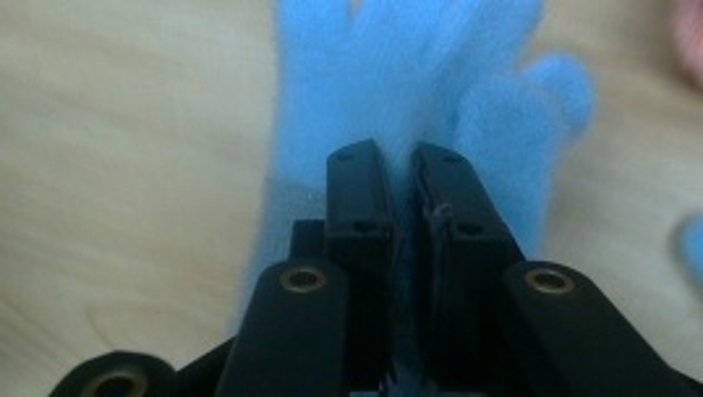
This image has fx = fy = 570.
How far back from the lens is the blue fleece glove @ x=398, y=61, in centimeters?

10.7 cm

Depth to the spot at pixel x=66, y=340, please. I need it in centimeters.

15.6 cm

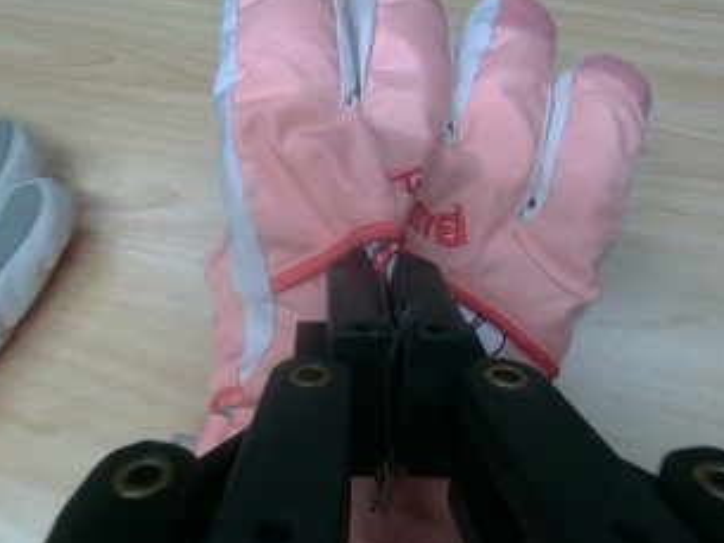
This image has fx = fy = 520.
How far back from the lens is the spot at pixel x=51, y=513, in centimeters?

15.3 cm

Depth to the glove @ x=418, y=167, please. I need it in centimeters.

12.0 cm

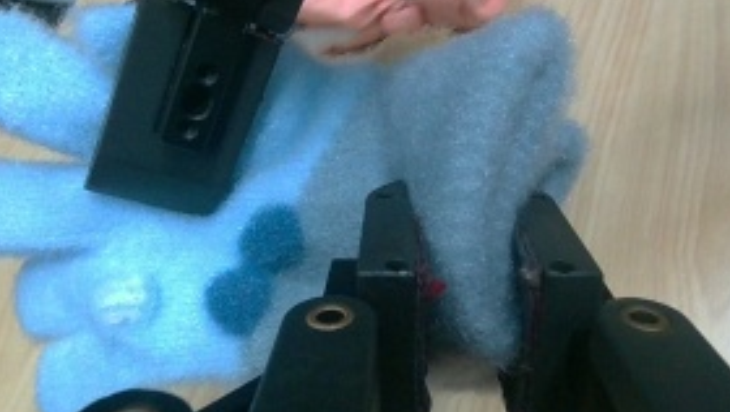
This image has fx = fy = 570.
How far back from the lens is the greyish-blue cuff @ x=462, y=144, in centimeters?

9.0 cm

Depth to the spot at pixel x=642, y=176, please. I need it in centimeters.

24.2 cm

